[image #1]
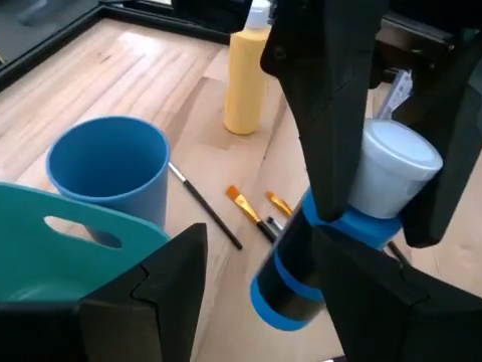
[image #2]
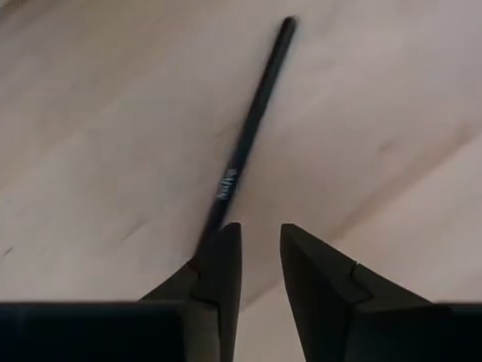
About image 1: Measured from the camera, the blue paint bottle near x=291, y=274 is 124 mm away.
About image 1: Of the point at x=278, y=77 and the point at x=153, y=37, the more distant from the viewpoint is the point at x=153, y=37.
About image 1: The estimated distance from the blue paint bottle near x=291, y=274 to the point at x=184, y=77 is 458 mm.
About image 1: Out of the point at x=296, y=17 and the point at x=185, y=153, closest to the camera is the point at x=296, y=17.
